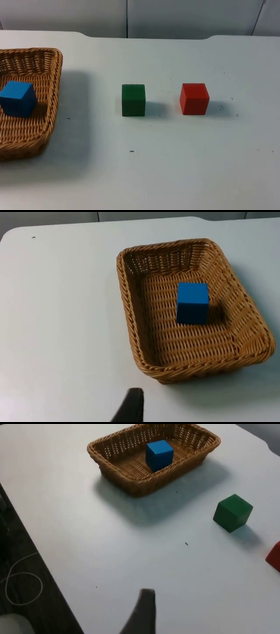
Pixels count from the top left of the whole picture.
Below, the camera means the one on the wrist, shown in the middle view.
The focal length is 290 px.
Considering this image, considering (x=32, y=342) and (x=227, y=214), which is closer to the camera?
(x=32, y=342)

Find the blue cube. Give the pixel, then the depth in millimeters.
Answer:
(192, 303), 464 millimeters

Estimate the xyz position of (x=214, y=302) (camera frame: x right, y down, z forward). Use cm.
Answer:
(13.9, -2.8, 53.8)

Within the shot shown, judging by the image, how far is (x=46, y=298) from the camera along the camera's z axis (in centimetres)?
58.2

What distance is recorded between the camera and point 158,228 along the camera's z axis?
0.732 meters

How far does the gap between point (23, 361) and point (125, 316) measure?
190mm

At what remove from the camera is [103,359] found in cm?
47.5

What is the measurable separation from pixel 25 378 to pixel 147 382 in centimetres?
19.3

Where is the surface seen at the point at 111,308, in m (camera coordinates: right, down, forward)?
(-0.054, -0.017, 0.554)

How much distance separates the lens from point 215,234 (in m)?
0.701

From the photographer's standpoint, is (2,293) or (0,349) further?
(2,293)

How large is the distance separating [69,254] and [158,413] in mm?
431

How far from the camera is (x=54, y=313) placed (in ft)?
1.814

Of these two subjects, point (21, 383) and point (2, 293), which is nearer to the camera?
point (21, 383)

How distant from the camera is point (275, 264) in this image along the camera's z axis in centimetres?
61.5

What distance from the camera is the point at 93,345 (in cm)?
49.7

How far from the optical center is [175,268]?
0.600 metres

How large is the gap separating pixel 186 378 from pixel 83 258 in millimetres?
376
